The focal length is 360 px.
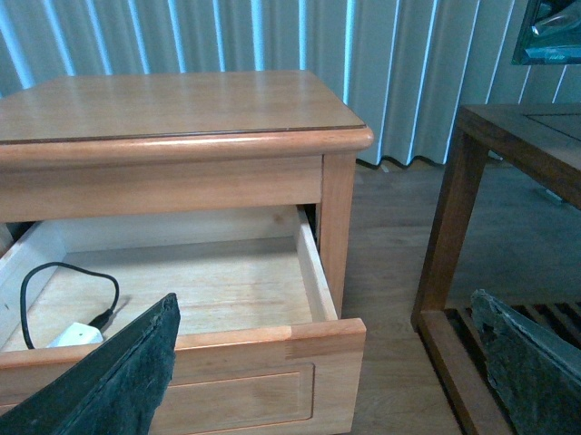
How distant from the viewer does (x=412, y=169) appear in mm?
1473

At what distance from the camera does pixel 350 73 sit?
4.255 feet

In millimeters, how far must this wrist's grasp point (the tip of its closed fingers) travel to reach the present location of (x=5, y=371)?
262

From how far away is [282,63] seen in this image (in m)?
1.26

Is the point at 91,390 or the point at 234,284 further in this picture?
the point at 234,284

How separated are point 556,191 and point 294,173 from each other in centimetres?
27.2

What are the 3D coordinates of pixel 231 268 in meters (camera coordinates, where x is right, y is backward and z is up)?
(-0.082, -0.495, -0.064)

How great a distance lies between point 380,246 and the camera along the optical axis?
102.5 cm

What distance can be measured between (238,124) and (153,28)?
989 mm

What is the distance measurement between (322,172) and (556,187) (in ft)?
0.79

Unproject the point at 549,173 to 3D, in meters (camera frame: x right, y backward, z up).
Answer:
(0.273, -0.378, 0.051)

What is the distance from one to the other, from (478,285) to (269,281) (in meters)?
0.65

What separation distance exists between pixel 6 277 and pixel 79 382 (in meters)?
0.43

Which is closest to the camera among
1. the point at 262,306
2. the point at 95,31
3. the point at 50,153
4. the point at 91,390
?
the point at 91,390

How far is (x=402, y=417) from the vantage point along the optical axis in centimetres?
61.2

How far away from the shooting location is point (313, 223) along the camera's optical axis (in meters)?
0.47

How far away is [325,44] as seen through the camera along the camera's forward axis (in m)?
1.24

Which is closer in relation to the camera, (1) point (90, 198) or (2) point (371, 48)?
(1) point (90, 198)

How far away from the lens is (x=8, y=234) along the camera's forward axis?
1.381ft

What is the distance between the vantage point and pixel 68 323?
0.42 m

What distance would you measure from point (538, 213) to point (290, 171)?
3.688ft

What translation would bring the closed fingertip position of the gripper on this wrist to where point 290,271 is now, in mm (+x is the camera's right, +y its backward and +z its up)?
(-9, -385, -44)

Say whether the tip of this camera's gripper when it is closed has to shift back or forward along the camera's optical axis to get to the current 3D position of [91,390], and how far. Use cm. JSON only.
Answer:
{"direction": "back", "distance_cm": 3.5}

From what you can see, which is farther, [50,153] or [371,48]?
[371,48]

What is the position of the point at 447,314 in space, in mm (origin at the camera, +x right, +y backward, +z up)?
(325, -748, -194)

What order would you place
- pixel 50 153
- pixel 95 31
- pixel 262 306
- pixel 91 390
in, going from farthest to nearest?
1. pixel 95 31
2. pixel 262 306
3. pixel 50 153
4. pixel 91 390

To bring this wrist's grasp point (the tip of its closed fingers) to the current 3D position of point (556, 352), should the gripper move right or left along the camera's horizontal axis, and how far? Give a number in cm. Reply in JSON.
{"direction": "right", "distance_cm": 4.6}
